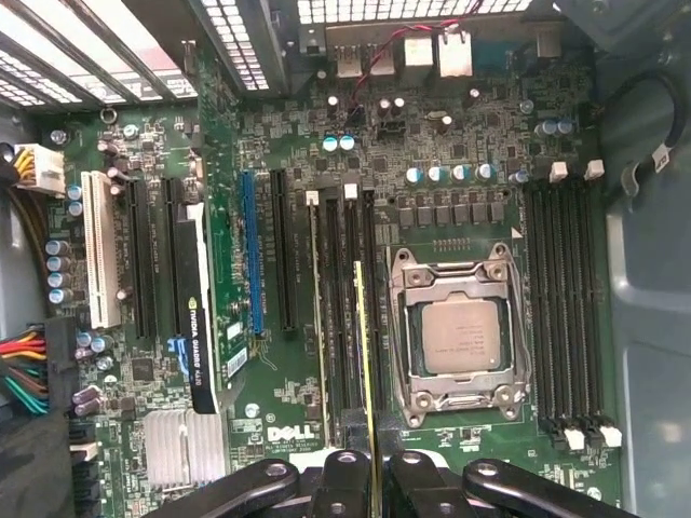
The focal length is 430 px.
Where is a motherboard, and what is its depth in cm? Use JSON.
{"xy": [317, 270], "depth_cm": 23.7}
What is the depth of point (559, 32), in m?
0.224
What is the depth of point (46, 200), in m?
0.240
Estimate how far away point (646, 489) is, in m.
0.231
